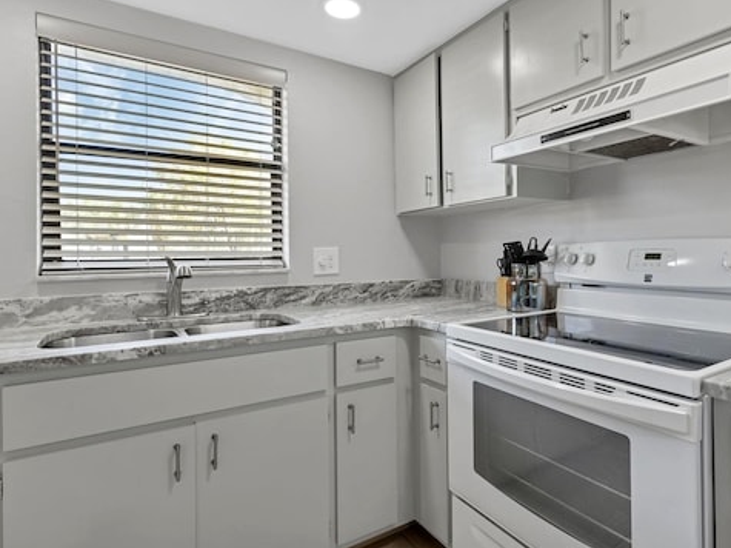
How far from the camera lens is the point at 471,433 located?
4.97 ft

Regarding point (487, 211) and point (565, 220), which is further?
point (487, 211)

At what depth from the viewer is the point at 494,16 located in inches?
72.1

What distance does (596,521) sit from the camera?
1.12 m

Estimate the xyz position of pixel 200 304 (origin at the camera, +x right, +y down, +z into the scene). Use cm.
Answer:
(-71, 13, 207)

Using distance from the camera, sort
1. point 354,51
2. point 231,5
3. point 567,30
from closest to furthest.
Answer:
point 567,30
point 231,5
point 354,51

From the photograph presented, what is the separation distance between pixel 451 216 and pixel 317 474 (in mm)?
1521

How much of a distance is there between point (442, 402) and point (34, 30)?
81.4 inches

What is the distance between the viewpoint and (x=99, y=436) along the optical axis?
138 cm

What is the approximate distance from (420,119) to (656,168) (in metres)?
1.12

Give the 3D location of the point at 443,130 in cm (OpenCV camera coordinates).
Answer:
(38, -69, 213)

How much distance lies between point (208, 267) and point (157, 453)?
89 cm

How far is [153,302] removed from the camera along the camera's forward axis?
1.99 meters

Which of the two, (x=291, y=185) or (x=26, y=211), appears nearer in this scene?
(x=26, y=211)

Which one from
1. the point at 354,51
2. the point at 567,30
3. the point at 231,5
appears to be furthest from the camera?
the point at 354,51

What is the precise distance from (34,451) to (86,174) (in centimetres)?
107

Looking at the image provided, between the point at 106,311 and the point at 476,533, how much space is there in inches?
63.5

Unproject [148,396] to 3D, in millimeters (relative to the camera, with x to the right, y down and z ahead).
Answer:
(-636, 361, 1430)

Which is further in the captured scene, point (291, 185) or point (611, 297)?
point (291, 185)

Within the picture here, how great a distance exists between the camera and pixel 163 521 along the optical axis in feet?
4.82

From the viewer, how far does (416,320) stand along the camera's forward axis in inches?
71.4

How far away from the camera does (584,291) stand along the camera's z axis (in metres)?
1.76

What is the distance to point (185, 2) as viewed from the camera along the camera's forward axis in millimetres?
1885
